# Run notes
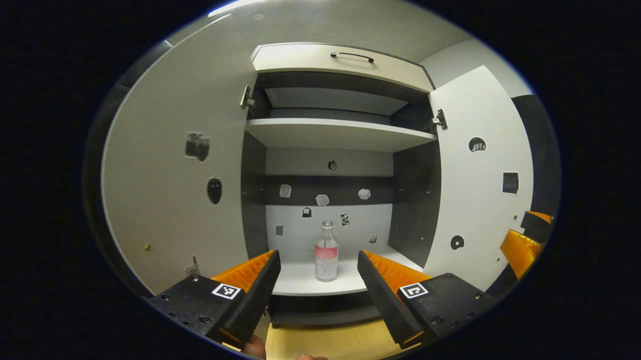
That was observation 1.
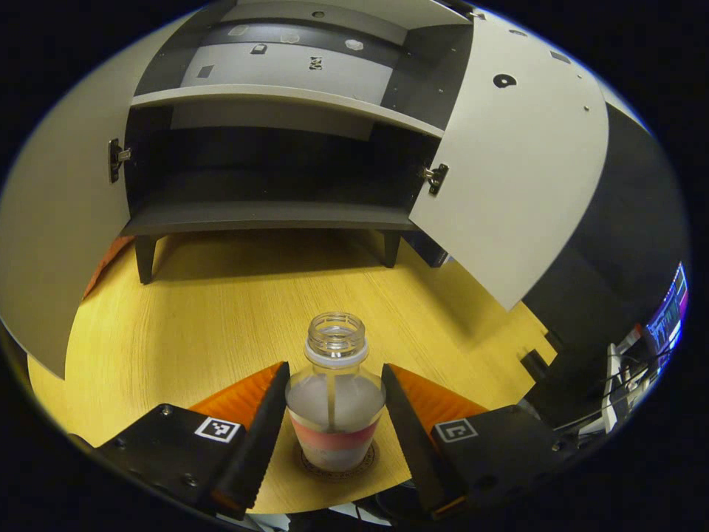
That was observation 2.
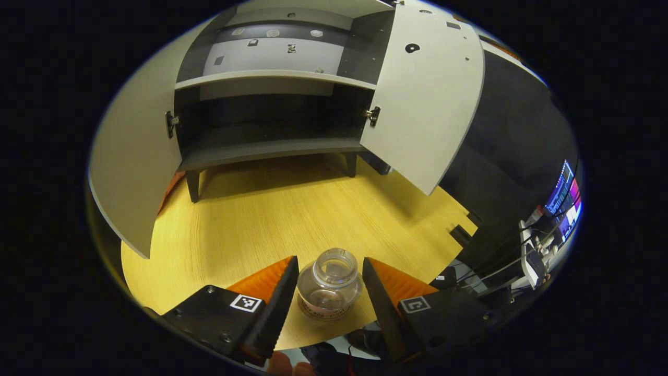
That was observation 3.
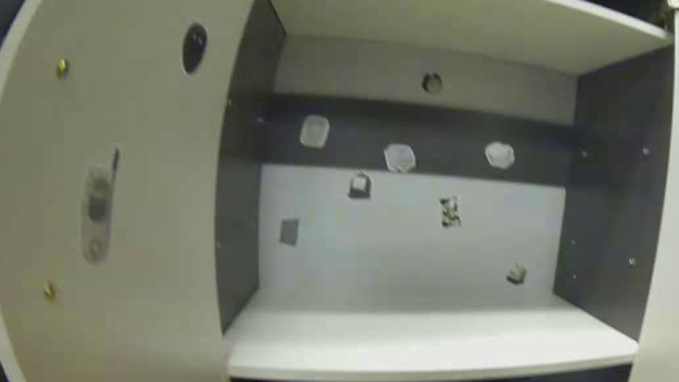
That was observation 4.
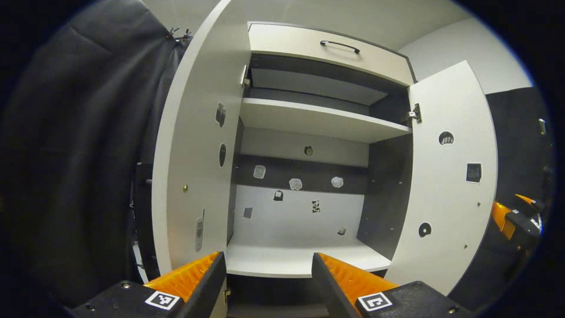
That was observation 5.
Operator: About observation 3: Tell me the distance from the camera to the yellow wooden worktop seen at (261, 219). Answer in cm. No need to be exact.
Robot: 35 cm
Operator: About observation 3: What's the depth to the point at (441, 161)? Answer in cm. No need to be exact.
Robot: 25 cm
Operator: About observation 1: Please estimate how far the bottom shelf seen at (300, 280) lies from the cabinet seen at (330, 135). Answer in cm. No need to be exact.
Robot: 46 cm
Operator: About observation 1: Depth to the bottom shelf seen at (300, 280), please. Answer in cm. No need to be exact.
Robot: 37 cm
